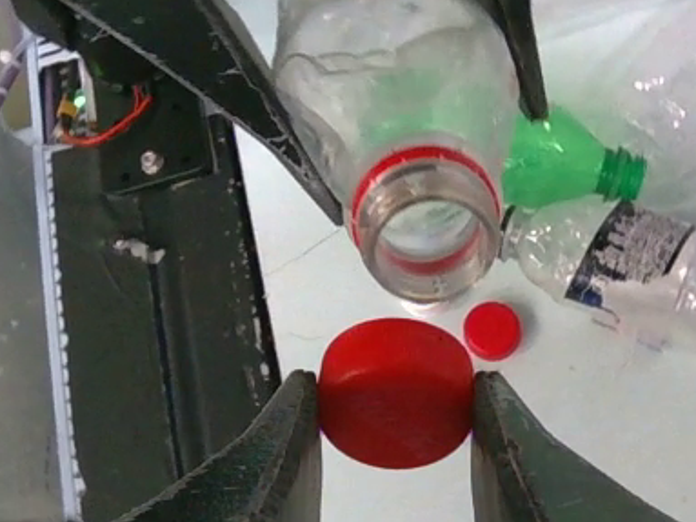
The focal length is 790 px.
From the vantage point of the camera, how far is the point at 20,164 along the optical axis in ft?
1.74

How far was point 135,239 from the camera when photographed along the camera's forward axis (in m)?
0.49

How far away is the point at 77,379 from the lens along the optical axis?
46.8 cm

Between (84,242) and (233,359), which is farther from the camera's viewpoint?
(84,242)

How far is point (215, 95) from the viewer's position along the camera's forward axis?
187 millimetres

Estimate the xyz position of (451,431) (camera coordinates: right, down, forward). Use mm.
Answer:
(19, 30, 137)

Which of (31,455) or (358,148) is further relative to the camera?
(31,455)

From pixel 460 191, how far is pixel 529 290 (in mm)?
304

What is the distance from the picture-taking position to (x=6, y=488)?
1.487 ft

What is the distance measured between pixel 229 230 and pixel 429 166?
349mm

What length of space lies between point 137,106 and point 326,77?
369mm

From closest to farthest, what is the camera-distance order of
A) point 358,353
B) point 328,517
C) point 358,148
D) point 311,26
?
point 358,353
point 358,148
point 311,26
point 328,517

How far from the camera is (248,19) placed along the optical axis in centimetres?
54.2

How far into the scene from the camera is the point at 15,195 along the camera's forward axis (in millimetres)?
523

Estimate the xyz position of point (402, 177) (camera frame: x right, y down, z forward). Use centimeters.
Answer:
(1.1, -1.6, 14.8)

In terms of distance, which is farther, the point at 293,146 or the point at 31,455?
the point at 31,455

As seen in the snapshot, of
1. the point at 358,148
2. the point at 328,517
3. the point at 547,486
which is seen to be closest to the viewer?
the point at 547,486

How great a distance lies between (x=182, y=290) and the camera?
0.48 meters

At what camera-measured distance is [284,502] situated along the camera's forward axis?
89 mm

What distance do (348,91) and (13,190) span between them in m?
0.41

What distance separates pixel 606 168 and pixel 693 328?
10.1cm

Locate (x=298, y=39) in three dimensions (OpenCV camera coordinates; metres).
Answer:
(-0.012, -0.054, 0.194)

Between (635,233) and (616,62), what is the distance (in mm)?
146
